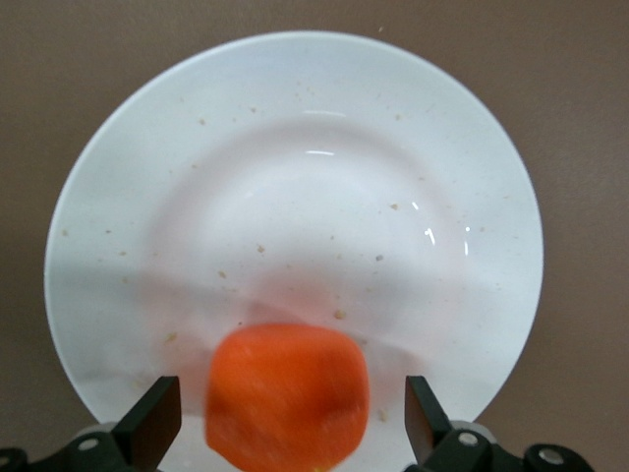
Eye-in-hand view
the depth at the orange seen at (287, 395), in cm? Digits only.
14.7
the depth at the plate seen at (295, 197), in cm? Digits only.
17.9
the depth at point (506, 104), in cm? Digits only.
19.1
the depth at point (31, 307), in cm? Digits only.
18.4
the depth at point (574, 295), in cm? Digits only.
22.4
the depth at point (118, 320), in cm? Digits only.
16.9
